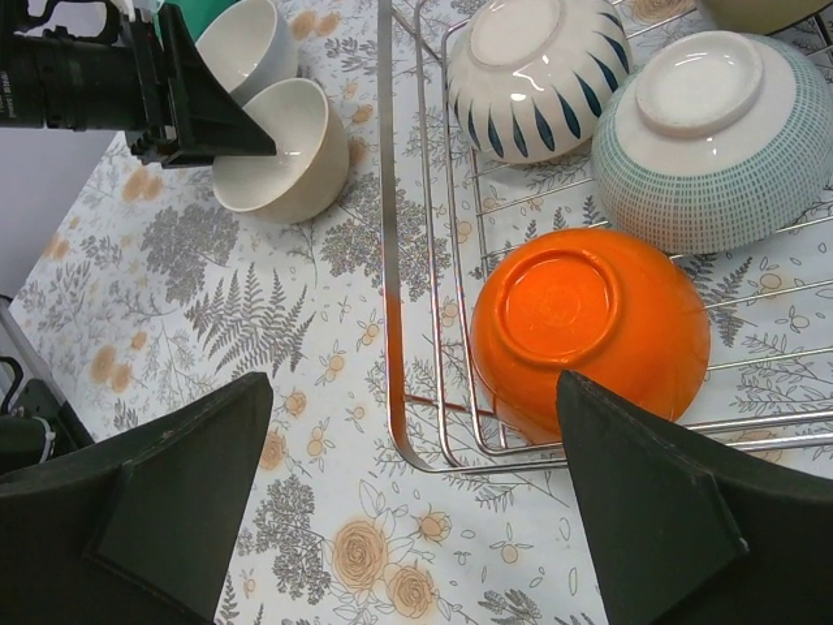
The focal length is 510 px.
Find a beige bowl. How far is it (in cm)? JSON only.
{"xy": [250, 185], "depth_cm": 42.7}
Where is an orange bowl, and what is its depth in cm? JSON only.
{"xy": [591, 302], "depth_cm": 21.3}
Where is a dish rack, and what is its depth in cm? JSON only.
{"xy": [501, 452], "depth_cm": 23.8}
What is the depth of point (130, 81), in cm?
34.7
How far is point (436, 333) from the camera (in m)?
0.268
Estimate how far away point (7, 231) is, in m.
0.659
